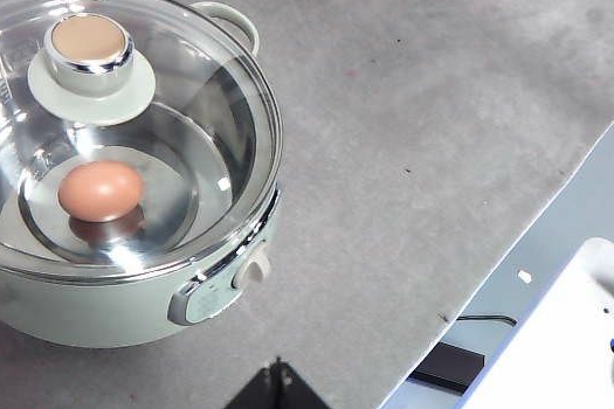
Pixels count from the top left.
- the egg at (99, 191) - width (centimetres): 5
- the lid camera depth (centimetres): 40
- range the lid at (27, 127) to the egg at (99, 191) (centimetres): 7
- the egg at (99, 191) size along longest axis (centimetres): 6
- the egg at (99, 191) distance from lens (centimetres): 40
